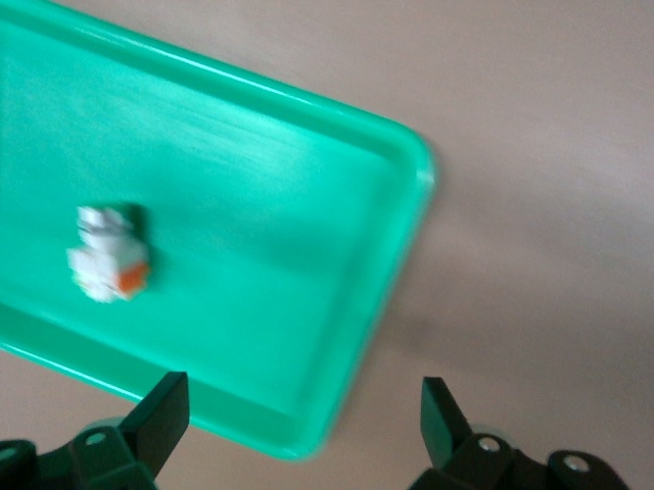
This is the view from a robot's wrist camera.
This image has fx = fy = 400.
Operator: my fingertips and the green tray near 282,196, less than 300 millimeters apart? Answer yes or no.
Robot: yes
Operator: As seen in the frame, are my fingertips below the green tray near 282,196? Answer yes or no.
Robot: yes
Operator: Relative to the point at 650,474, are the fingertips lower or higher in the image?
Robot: higher
